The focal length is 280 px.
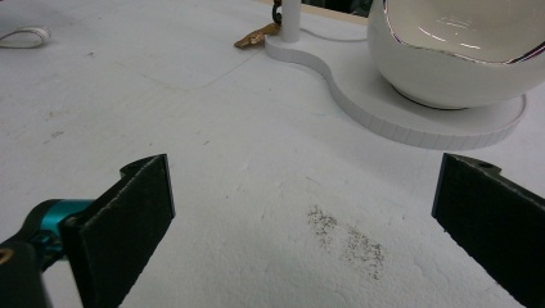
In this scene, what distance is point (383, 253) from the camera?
0.515 ft

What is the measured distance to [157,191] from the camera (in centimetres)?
8.3

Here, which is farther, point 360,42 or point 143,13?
point 143,13

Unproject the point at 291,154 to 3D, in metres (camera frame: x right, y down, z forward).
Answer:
(0.014, 0.001, 0.212)

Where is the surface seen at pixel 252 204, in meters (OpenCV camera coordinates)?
(-0.013, 0.033, 0.181)

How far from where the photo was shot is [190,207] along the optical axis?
181 millimetres

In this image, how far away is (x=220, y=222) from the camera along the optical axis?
0.172 metres

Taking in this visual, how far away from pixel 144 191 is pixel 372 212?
142mm

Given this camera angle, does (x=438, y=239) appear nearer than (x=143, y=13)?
Yes

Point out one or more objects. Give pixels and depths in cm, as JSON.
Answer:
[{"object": "curved stand", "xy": [360, 96], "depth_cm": 23.9}]

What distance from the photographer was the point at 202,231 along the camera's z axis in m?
0.168

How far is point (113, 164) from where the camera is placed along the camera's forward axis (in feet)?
0.678

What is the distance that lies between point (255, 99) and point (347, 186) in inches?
4.80

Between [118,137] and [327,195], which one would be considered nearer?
[327,195]

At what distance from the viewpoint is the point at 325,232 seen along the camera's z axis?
0.546ft

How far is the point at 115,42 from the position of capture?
1.148ft

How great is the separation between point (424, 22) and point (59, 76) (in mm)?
367

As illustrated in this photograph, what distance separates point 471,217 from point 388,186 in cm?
11.1
